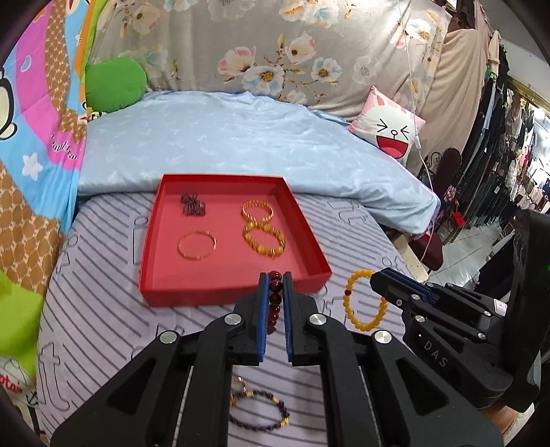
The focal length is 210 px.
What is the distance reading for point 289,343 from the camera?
0.069m

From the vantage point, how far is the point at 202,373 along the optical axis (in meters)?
0.047

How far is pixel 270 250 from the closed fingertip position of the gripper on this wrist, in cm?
20.3

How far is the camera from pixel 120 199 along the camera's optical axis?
1.102 ft

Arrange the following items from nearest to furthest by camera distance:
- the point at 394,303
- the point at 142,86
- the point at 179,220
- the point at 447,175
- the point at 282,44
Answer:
the point at 394,303 < the point at 179,220 < the point at 142,86 < the point at 282,44 < the point at 447,175

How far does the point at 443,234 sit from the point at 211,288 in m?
2.707

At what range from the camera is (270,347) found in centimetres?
22.5

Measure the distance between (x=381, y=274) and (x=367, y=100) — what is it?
1.213m

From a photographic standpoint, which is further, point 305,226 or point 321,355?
point 305,226

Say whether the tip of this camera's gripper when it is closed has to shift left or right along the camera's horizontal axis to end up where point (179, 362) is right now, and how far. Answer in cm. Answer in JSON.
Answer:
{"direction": "left", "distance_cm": 3.3}

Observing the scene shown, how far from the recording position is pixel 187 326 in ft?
0.717

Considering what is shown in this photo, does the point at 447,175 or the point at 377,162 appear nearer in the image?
the point at 377,162

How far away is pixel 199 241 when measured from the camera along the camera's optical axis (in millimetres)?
319

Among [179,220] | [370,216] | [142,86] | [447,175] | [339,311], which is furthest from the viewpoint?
[447,175]

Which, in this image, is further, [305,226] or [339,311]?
[305,226]

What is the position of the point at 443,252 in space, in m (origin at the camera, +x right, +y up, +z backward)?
(1.966, -0.334, -1.870)

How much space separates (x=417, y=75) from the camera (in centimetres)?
80.1

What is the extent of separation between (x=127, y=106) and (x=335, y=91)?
1.086 metres

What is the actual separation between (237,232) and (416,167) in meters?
1.360

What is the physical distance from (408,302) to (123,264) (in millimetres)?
342

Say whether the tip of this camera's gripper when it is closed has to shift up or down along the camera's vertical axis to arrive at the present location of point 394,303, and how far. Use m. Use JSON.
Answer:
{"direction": "down", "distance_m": 0.026}

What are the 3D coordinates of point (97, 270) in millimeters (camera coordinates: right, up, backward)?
(-262, -70, -225)

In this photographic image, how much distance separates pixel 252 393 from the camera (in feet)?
0.574

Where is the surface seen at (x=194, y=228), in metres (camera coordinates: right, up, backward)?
(-0.136, -0.008, -0.336)

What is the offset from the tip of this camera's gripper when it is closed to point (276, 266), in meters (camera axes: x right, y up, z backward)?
(0.002, -0.031, -0.188)

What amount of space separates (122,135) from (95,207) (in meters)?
0.277

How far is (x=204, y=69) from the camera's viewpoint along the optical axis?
0.800 meters
